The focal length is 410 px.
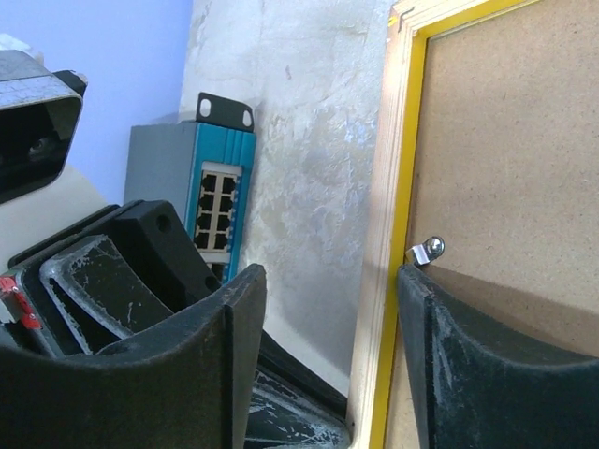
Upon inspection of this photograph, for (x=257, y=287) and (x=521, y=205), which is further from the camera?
(x=257, y=287)

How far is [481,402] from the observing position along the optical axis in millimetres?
64

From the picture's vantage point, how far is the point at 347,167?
8.07 inches

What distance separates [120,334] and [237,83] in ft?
0.853

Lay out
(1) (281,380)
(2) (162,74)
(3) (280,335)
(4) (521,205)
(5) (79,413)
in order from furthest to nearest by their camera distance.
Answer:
1. (2) (162,74)
2. (3) (280,335)
3. (1) (281,380)
4. (4) (521,205)
5. (5) (79,413)

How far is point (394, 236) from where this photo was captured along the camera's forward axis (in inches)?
5.81

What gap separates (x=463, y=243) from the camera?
130 millimetres

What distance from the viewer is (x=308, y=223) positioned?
0.763 feet

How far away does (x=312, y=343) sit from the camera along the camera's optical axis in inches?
8.71

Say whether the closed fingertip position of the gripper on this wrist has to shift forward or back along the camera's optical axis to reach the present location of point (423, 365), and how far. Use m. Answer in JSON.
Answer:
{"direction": "back", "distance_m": 0.040}

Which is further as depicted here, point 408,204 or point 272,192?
point 272,192

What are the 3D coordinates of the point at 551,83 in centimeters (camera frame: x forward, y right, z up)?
(10.9, 7.1, 4.0)

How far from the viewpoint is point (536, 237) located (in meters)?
0.110

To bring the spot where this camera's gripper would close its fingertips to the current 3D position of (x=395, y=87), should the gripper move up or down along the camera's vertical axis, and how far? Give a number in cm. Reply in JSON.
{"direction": "up", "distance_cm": 6.9}

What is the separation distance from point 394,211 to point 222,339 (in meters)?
0.080

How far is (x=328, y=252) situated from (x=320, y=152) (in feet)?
0.185

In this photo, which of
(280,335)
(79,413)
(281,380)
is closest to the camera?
(79,413)

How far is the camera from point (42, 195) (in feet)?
0.505

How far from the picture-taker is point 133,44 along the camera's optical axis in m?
0.520

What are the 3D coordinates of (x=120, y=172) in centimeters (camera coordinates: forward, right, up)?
(54.1, -22.8, 6.6)

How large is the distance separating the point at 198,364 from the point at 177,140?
27.2 centimetres

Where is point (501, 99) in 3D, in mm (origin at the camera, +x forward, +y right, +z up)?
(122, 63, 39)

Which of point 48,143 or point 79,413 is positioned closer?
point 79,413

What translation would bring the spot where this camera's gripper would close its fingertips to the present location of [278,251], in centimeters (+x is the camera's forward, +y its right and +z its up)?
(11.3, -2.5, 0.1)

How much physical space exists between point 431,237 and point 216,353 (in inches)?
3.38

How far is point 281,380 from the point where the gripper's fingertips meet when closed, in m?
0.048

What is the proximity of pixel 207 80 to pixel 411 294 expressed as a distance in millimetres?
358
